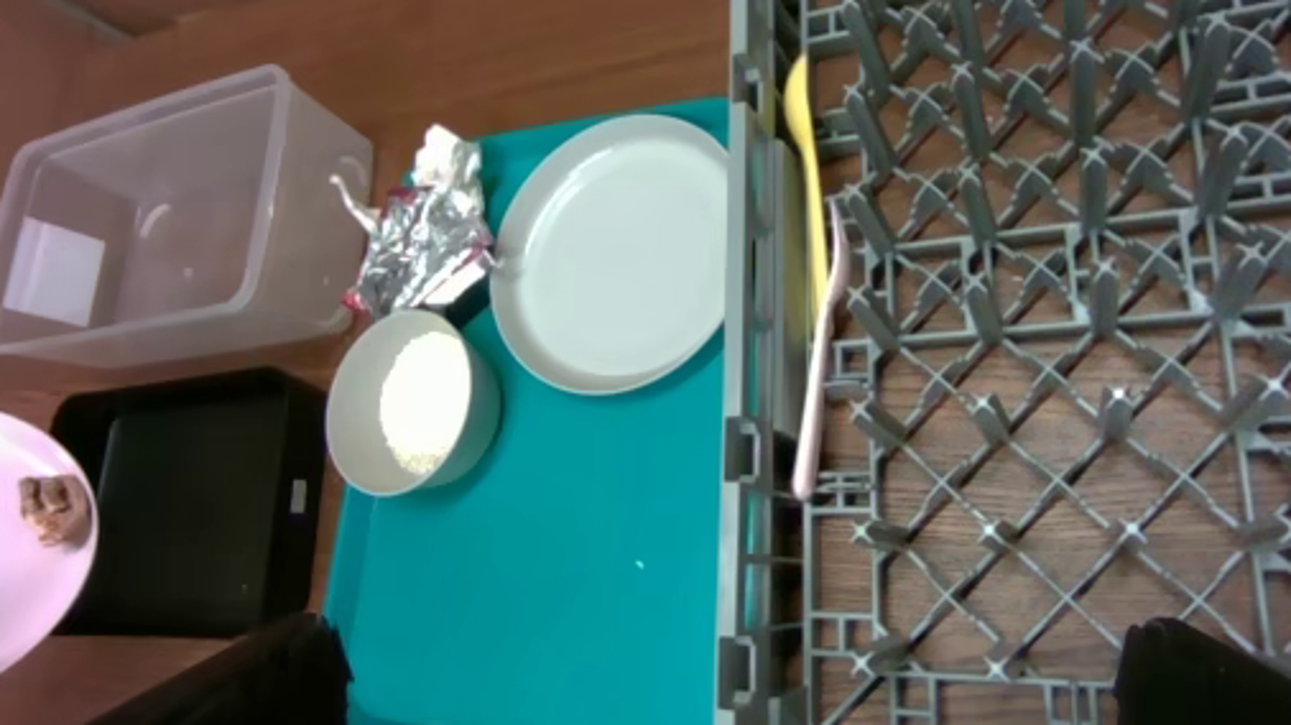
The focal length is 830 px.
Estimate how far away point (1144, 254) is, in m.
0.404
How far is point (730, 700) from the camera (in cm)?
34.8
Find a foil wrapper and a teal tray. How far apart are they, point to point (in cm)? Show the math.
Foil wrapper: pixel (427, 259), depth ≈ 54.8 cm
Teal tray: pixel (519, 606), depth ≈ 50.7 cm
Offset in the image plane ≈ 22.9 cm
Depth offset = 54.8 - 50.7 = 4.1 cm
Straight-line distance = √(offset in the image plane² + depth offset²) = √(22.9² + 4.1²) = 23.3 cm
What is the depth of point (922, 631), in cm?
40.4
